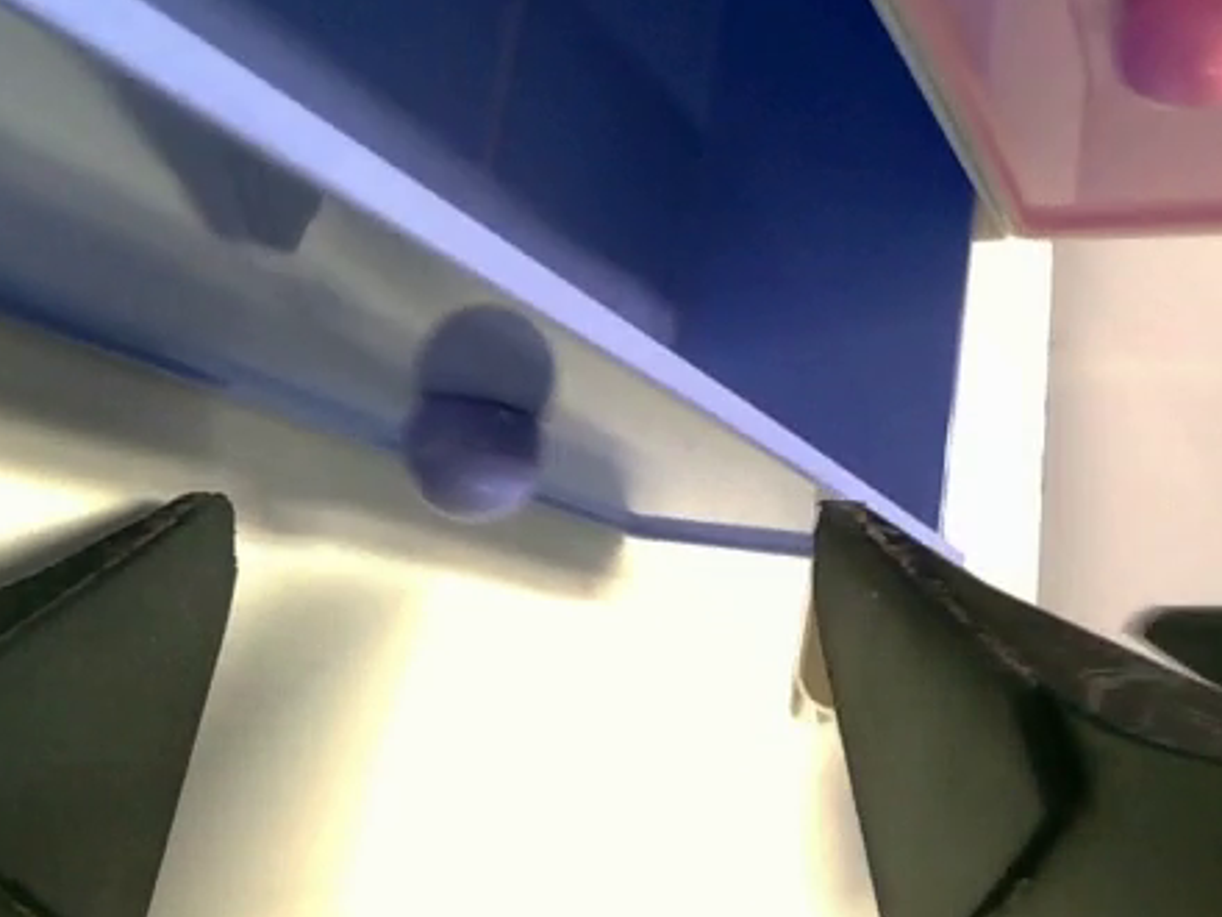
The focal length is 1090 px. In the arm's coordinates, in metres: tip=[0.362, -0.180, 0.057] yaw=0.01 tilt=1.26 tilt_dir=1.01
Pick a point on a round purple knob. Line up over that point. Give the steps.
Round purple knob: pixel (476, 451)
Spot straight below the gripper: (287, 511)
Gap right in the image ~ -0.009 m (as if seen from straight overhead; perspective puts the point's pixel right of the landing spot)
Gap up in the image ~ 0.010 m
Image right, in the arm's axes = (cos(yaw), sin(yaw)) = (cos(0.01), sin(0.01)) = (1.000, 0.010)
Image up, in the arm's axes = (-sin(yaw), cos(yaw)) = (-0.010, 1.000)
Move = gap right * image right + gap up * image up = -0.009 * (1.000, 0.010) + 0.010 * (-0.010, 1.000) = (-0.009, 0.010) m
Target = tip + move = (0.362, -0.180) + (-0.009, 0.010) = (0.353, -0.170) m
Length of the move = sqrt((-0.009)**2 + 0.010**2) = 0.013 m
Lined up before the move (within 0.02 m)? 0.013 < 0.02, so yes
